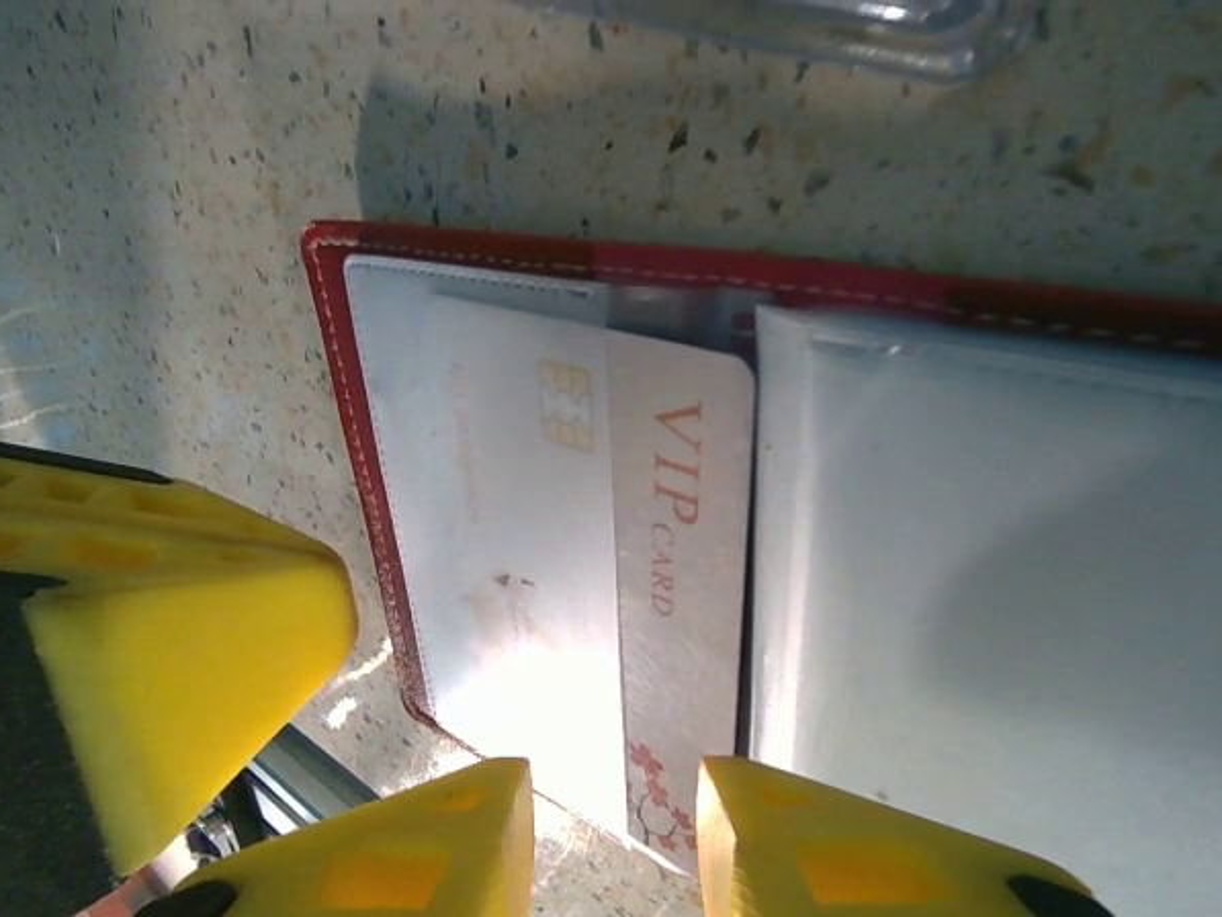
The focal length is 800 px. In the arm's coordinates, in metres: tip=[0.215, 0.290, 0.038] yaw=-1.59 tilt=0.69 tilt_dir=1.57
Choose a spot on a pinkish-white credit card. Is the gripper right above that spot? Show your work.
Pinkish-white credit card: pixel (559, 553)
Going straight down, the gripper lands at: (708, 706)
Error right in the image ≈ -0.026 m
Error up in the image ≈ 0.014 m
Image right, in the arm's axes = (cos(yaw), sin(yaw)) = (cos(-1.59), sin(-1.59)) = (-0.019, -1.000)
Image up, in the arm's axes = (-sin(yaw), cos(yaw)) = (1.000, -0.019)
Move = error right × image right + error up × image up = -0.026 × (-0.019, -1.000) + 0.014 × (1.000, -0.019) = (0.014, 0.026) m
Target = tip + move = (0.215, 0.290) + (0.014, 0.026) = (0.229, 0.316) m
Distance to move = √(0.014² + 0.026²) = 0.030 m
Lined up (within 0.02 m)? 0.030 ≥ 0.02, so no
